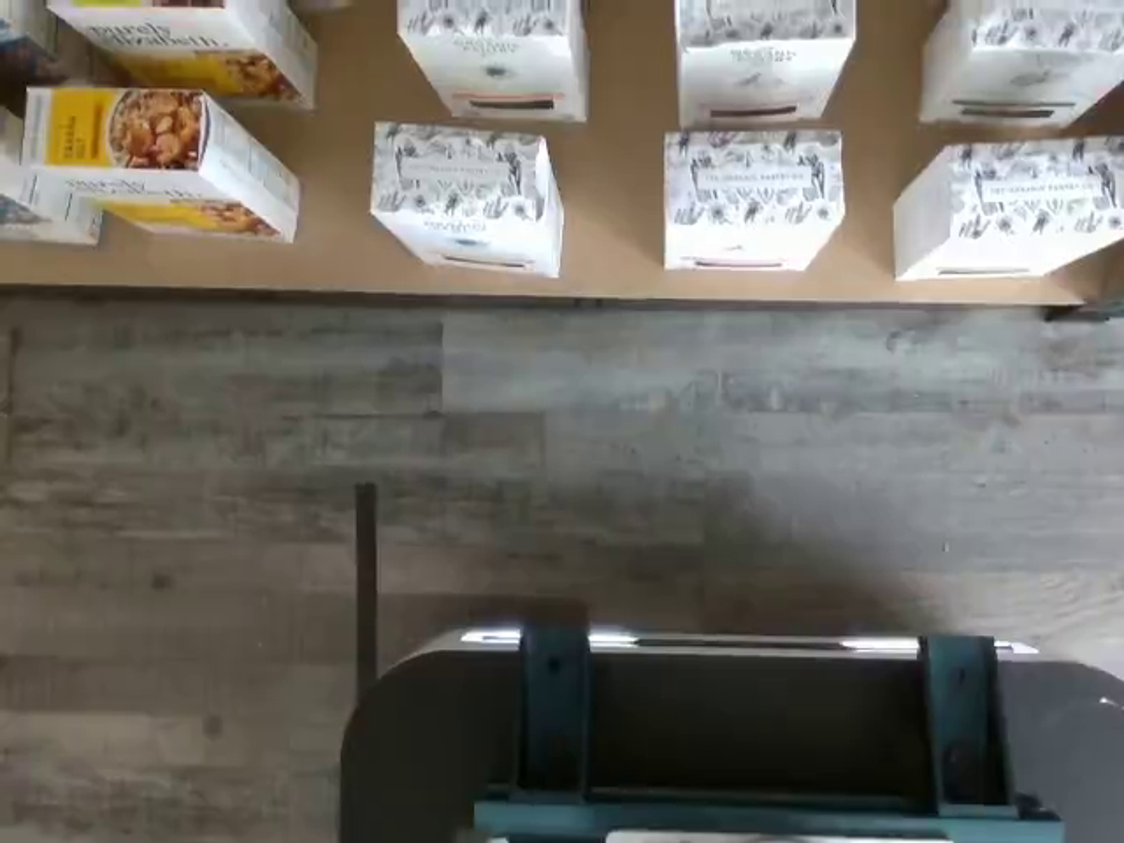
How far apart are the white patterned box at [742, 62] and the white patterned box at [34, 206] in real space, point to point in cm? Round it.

57 centimetres

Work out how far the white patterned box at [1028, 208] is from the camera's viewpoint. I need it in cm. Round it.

71 centimetres

